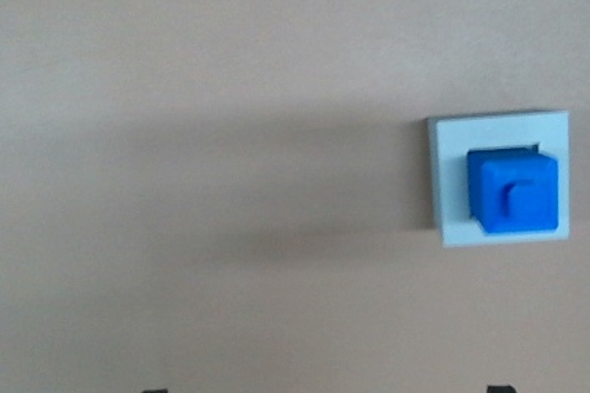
Input: I'm trying to aim at the blue block at [513, 182] — tell me the sideways and up/down shift. Roughly is fine. Tell me briefly.
Output: Shift it 98 mm right and 42 mm up.
Input: I need the approach-axis distance from the fingertips to the blue block at [513, 182]. Roughly is fine. Tell me briefly.
Output: The blue block at [513, 182] is 178 mm ahead.
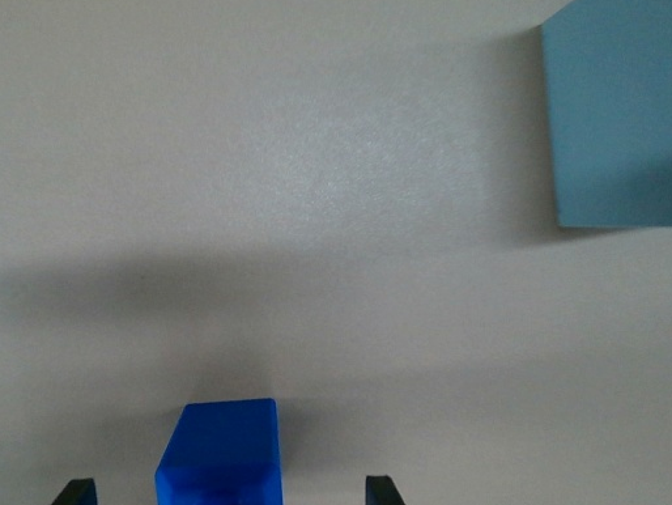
Input: I need the approach-axis distance from the fingertips to the blue block at [218, 471]. Roughly is fine. Tell me briefly.
Output: The blue block at [218, 471] is 23 mm ahead.
